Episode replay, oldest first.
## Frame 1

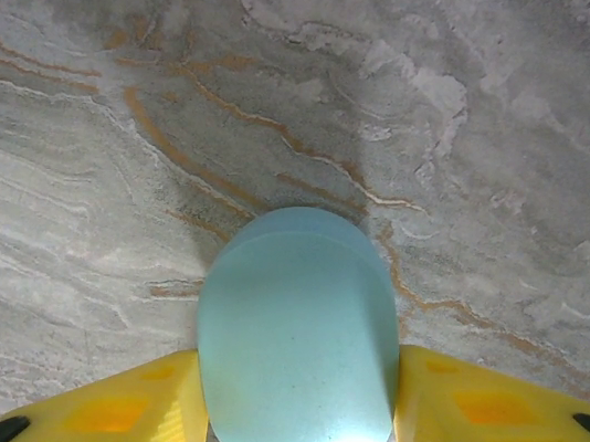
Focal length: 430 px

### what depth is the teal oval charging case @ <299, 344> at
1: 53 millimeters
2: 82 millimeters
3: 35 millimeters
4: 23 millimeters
2

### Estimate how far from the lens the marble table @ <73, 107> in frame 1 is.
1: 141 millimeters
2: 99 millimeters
2

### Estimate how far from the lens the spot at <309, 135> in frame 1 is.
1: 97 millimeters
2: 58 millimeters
1

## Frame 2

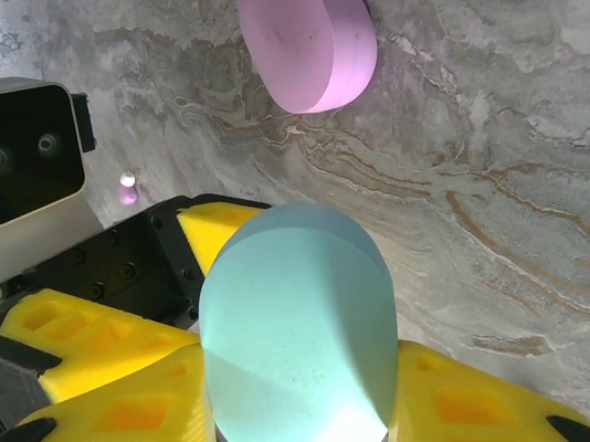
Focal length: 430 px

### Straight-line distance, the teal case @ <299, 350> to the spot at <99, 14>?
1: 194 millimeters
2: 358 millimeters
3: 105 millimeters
2

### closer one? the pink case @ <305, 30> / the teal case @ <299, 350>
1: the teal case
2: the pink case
1

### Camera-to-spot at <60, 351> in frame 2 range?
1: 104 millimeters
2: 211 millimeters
1

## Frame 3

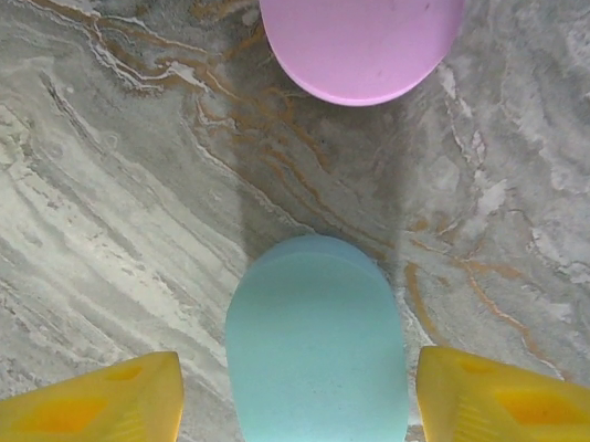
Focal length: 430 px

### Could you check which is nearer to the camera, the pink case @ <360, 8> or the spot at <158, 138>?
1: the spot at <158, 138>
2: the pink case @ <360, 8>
2

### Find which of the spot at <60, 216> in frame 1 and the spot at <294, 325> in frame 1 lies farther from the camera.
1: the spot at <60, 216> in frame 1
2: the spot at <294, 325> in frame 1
1

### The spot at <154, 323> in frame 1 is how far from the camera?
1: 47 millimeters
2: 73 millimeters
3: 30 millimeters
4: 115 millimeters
4

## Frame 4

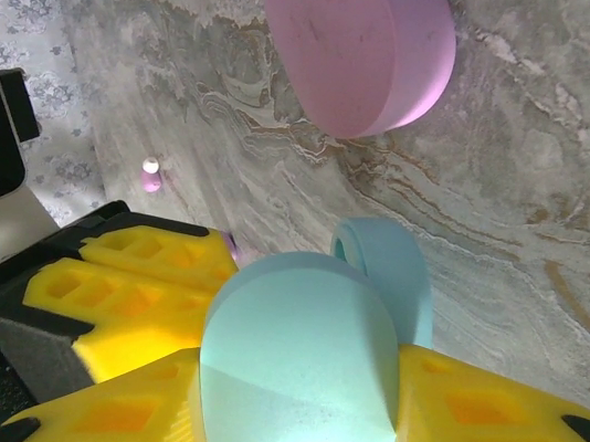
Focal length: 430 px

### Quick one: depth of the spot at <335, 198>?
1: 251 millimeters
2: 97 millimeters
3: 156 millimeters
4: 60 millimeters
3

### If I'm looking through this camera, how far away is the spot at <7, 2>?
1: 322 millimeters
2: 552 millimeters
2

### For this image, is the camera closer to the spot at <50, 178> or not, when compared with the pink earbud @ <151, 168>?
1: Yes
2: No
2

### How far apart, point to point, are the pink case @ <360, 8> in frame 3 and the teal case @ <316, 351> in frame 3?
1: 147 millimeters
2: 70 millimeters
2

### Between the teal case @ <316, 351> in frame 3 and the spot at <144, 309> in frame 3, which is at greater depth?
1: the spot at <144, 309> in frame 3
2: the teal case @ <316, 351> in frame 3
1

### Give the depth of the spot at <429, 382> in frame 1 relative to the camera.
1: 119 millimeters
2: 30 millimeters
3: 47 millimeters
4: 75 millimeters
4

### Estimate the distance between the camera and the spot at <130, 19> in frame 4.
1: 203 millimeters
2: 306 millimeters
2

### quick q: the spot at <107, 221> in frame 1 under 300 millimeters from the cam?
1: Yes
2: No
1

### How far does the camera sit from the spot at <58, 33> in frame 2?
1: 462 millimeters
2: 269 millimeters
1

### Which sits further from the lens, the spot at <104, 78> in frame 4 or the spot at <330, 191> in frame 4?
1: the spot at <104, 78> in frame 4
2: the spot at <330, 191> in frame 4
1

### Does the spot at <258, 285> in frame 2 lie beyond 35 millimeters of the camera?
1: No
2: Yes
2

